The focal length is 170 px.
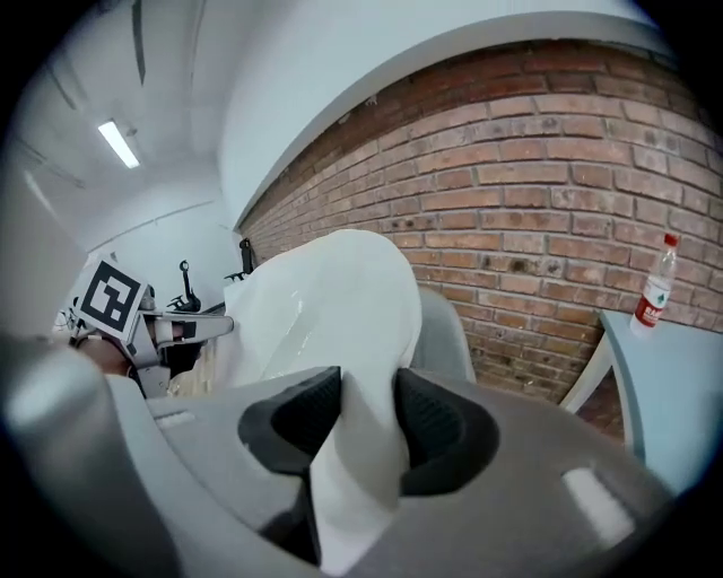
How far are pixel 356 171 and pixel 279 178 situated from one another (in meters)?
0.803

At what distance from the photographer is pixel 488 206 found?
373 mm

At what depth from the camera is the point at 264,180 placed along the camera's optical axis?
96.2 centimetres

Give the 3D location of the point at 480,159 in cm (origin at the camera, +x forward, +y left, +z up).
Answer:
(33.4, -30.3, 32.5)

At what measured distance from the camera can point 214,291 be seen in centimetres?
276.9

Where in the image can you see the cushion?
(327,311)

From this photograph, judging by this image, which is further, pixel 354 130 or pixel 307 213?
pixel 307 213

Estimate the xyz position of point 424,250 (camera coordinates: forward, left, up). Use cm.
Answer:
(56.5, -20.6, 11.9)

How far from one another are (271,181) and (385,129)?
97.3 cm

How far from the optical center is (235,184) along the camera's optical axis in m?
1.556

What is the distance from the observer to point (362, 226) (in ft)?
2.354

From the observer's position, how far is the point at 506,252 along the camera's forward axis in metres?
0.385

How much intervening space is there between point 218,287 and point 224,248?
30.81 inches

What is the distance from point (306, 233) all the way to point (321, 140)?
56.2cm

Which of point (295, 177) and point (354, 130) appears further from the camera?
point (295, 177)

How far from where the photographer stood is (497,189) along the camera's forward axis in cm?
33.9

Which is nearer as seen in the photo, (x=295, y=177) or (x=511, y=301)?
(x=511, y=301)

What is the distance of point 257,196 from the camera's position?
4.300ft
